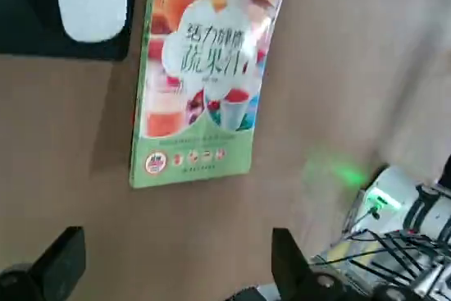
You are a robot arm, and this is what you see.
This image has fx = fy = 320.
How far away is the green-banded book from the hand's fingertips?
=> It measures 0.236 m.
